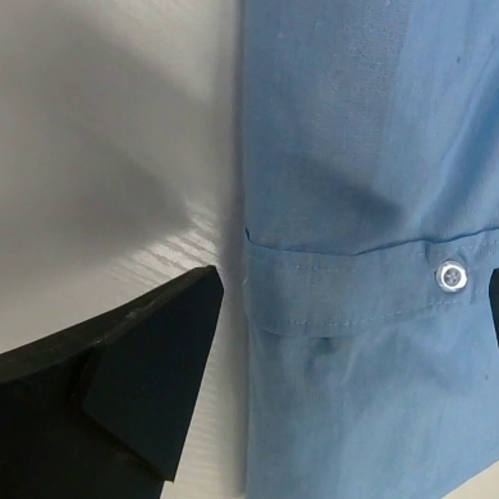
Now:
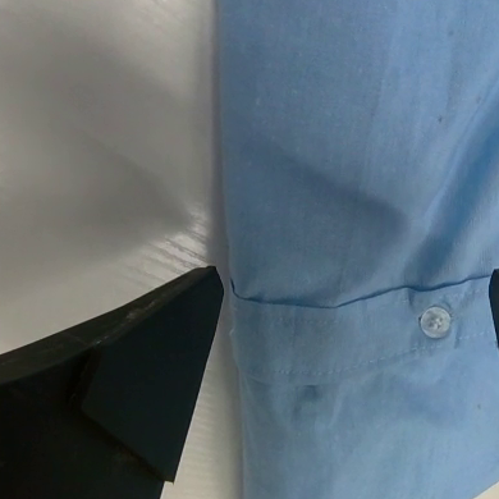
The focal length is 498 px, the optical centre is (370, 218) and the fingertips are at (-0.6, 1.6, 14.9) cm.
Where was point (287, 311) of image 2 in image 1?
[304, 259]
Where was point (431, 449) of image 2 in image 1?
[440, 416]
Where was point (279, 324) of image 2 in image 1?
[295, 272]
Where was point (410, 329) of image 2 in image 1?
[426, 283]
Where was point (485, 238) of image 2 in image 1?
out of view
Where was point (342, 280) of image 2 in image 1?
[361, 228]
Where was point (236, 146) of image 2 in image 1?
[261, 83]
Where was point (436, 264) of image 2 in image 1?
[452, 214]
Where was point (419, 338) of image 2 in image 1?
[435, 293]
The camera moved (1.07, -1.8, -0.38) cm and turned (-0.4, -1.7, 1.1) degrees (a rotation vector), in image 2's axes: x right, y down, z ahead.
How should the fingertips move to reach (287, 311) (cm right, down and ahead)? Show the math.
Match in image 1: (304, 259)
Lens distortion: small
Corrected for the turn = (304, 259) rotated by (0.4, 1.7, -1.1) degrees = (320, 256)
Shift in y = 256 − 311 = -55 px
Pixels from centre = 256 − 218 = 38 px
Depth = (focal length × move down − pixels from centre × move ahead) / shift = (498 × (-1.8) − 38 × (-0.38)) / (-55) = (-896.4 − (-14.44)) / (-55) = -881.96 / (-55) = 16.0 cm
Right of the camera = (x − centre x) × depth / focal length = (287 − 370) × 16.0 / 498 = -2.7 cm
Down from the camera = (y − centre y) × depth / focal length = (311 − 218) × 16.0 / 498 = 3.0 cm
Offset = (right, down, depth) − fingertips = (-2.7, 3.0, 16.0) − (-0.6, 1.6, 14.9) = (-2.1, 1.4, 1.1) cm
Between the fingers? maybe
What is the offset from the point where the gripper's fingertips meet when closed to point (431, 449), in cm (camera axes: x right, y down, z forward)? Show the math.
Match in image 1: (440, 416)
Lens distortion: small
Corrected for the turn = (440, 416) rotated by (0.4, 1.7, -1.1) degrees = (459, 411)
Shift in y = 411 − 449 = -38 px
Pixels from centre = 411 − 218 = 193 px
Depth = (focal length × move down − pixels from centre × move ahead) / shift = (498 × (-1.8) − 193 × (-0.38)) / (-38) = (-896.4 − (-73.34)) / (-38) = -823.06 / (-38) = 21.7 cm
Right of the camera = (x − centre x) × depth / focal length = (431 − 370) × 21.7 / 498 = 2.7 cm
Down from the camera = (y − centre y) × depth / focal length = (449 − 218) × 21.7 / 498 = 10.1 cm
Offset = (right, down, depth) − fingertips = (2.7, 10.1, 21.7) − (-0.6, 1.6, 14.9) = (3.3, 8.5, 6.8) cm
Between the fingers? no
